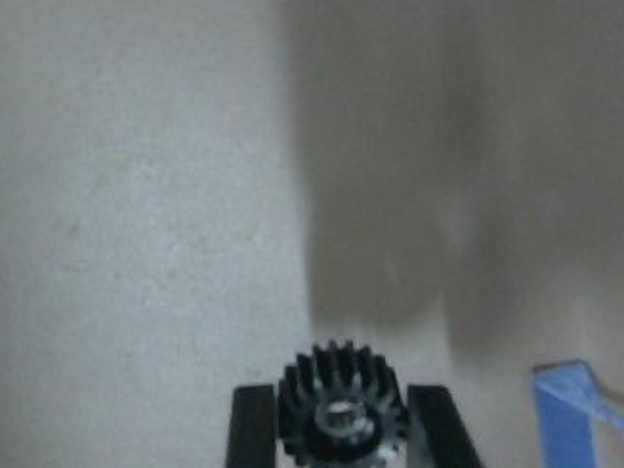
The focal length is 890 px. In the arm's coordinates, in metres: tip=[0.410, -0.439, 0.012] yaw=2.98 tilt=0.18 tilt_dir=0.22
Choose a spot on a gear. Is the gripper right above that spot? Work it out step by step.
Gear: pixel (340, 404)
Spot straight below the gripper: (340, 442)
Gap right in the picture: about 0.001 m
Gap up in the picture: about 0.009 m
Picture right, in the arm's axes = (cos(yaw), sin(yaw)) = (cos(2.98), sin(2.98)) = (-0.987, 0.161)
Picture up, in the arm's axes = (-sin(yaw), cos(yaw)) = (-0.161, -0.987)
Move = gap right * picture right + gap up * picture up = 0.001 * (-0.987, 0.161) + 0.009 * (-0.161, -0.987) = (-0.002, -0.009) m
Goal = tip + move = (0.410, -0.439) + (-0.002, -0.009) = (0.408, -0.448) m
Length of the move = sqrt((-0.002)^2 + (-0.009)^2) = 0.009 m
Lined up (within 0.02 m)? 0.009 < 0.02, so yes
